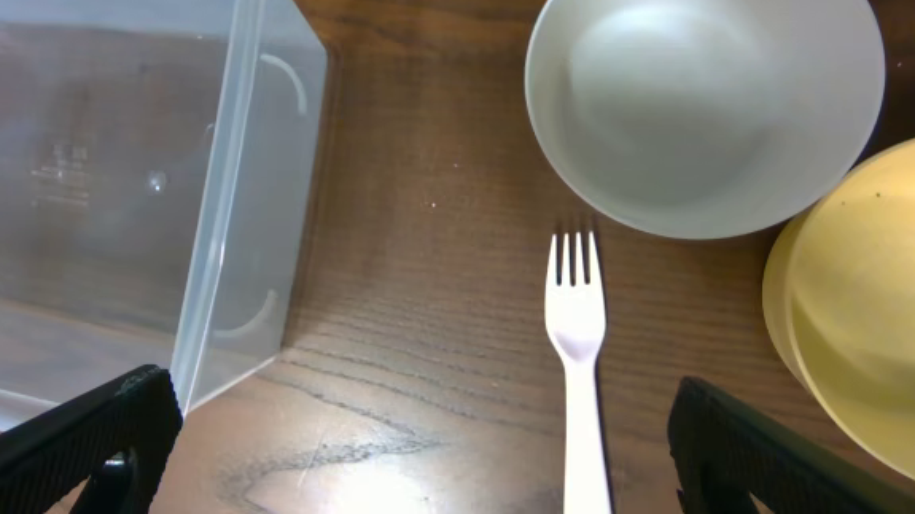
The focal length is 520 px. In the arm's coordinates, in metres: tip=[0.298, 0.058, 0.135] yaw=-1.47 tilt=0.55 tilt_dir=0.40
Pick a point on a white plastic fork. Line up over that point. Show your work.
White plastic fork: at (580, 371)
Spot straight below the gripper: (474, 330)
Error right in the image ≈ 0.047 m
Error up in the image ≈ -0.017 m
Image right, in the arm's axes = (cos(yaw), sin(yaw)) = (cos(-1.47), sin(-1.47)) = (0.101, -0.995)
Image up, in the arm's axes = (-sin(yaw), cos(yaw)) = (0.995, 0.101)
Move = error right × image right + error up × image up = 0.047 × (0.101, -0.995) + (-0.017) × (0.995, 0.101) = (-0.012, -0.048) m
Target = tip + move = (0.298, 0.058) + (-0.012, -0.048) = (0.286, 0.010) m
Distance to move = √((-0.012)² + (-0.048)²) = 0.049 m
Lined up before moving (within 0.02 m)? 0.049 ≥ 0.02, so no
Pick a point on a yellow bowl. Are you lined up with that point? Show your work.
Yellow bowl: at (860, 306)
Spot straight below the gripper: (474, 330)
Error right in the image ≈ 0.158 m
Error up in the image ≈ 0.013 m
Image right, in the arm's axes = (cos(yaw), sin(yaw)) = (cos(-1.47), sin(-1.47)) = (0.101, -0.995)
Image up, in the arm's axes = (-sin(yaw), cos(yaw)) = (0.995, 0.101)
Move = error right × image right + error up × image up = 0.158 × (0.101, -0.995) + 0.013 × (0.995, 0.101) = (0.029, -0.156) m
Target = tip + move = (0.298, 0.058) + (0.029, -0.156) = (0.327, -0.098) m
Distance to move = √(0.029² + (-0.156)²) = 0.159 m
Lined up (within 0.02 m)? 0.159 ≥ 0.02, so no
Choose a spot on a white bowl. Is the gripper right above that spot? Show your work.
White bowl: at (704, 85)
Spot straight below the gripper: (474, 330)
Error right in the image ≈ 0.103 m
Error up in the image ≈ 0.109 m
Image right, in the arm's axes = (cos(yaw), sin(yaw)) = (cos(-1.47), sin(-1.47)) = (0.101, -0.995)
Image up, in the arm's axes = (-sin(yaw), cos(yaw)) = (0.995, 0.101)
Move = error right × image right + error up × image up = 0.103 × (0.101, -0.995) + 0.109 × (0.995, 0.101) = (0.119, -0.091) m
Target = tip + move = (0.298, 0.058) + (0.119, -0.091) = (0.417, -0.033) m
Distance to move = √(0.119² + (-0.091)²) = 0.150 m
Lined up (within 0.02 m)? 0.150 ≥ 0.02, so no
